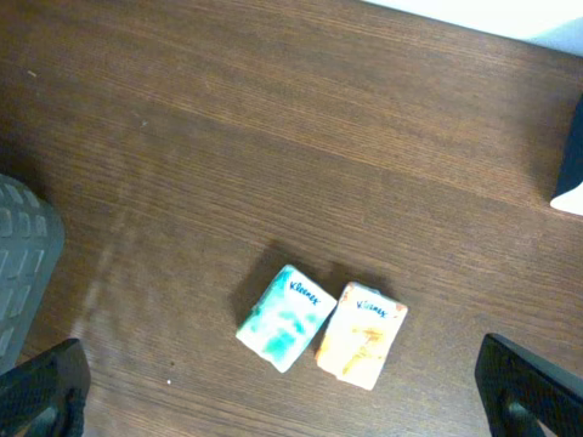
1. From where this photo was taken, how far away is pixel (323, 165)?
Approx. 36.8cm.
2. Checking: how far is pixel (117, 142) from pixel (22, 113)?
Approx. 10.3cm.
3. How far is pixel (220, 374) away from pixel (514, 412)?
Approx. 31.1cm.
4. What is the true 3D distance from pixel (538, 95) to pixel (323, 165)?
Approx. 20.9cm.
